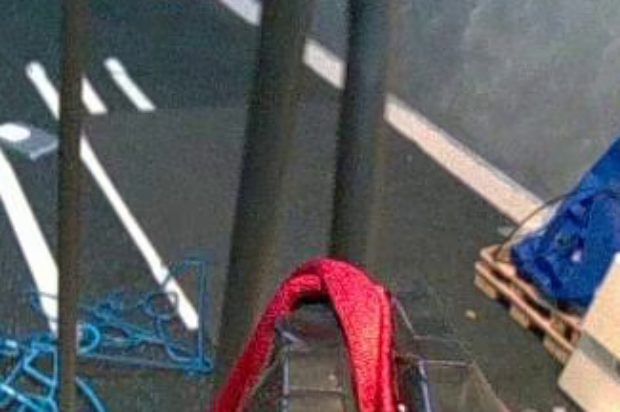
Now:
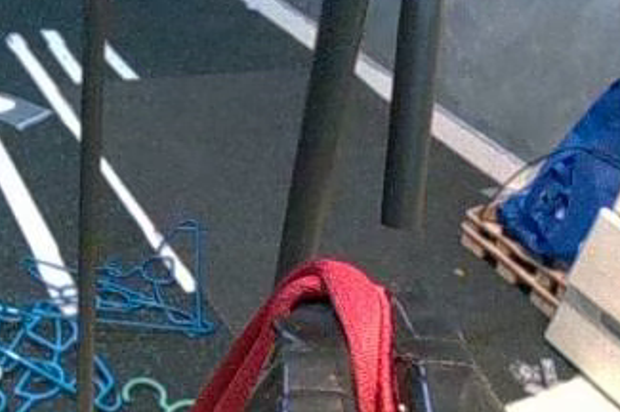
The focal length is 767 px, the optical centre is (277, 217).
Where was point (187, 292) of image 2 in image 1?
[190, 329]
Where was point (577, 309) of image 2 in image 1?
[591, 357]
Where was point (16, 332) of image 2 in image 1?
[13, 366]
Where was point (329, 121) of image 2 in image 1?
[265, 190]
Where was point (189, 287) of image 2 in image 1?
[192, 323]
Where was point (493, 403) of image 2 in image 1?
on the gripper
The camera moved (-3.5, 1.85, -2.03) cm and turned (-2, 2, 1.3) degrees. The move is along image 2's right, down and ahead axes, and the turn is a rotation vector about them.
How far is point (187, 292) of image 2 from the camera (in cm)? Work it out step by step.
Match in image 1: (190, 329)
Lens distortion: small
Without the rotation = (190, 329) rotated by (2, -2, -1.3) degrees = (165, 304)
Shift in x = 165 − 187 = -22 px
Pixels from centre = 165 − 277 = -112 px
Depth = (focal length × move right − pixels from centre × move ahead) ÷ shift = (767 × (-3.5) − (-112) × (-2.03)) ÷ (-22) = (-2684.5 − 227.36) ÷ (-22) = -2911.86 ÷ (-22) = 132.4 cm
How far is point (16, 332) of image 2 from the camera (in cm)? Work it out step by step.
Match in image 1: (13, 366)
Lens distortion: small
Without the rotation = (13, 366) rotated by (2, -2, -1.3) degrees = (-12, 346)
Shift in x = -12 − 16 = -28 px
Pixels from centre = -12 − 277 = -289 px
Depth = (focal length × move right − pixels from centre × move ahead) ÷ shift = (767 × (-3.5) − (-289) × (-2.03)) ÷ (-28) = (-2684.5 − 586.67) ÷ (-28) = -3271.17 ÷ (-28) = 116.8 cm
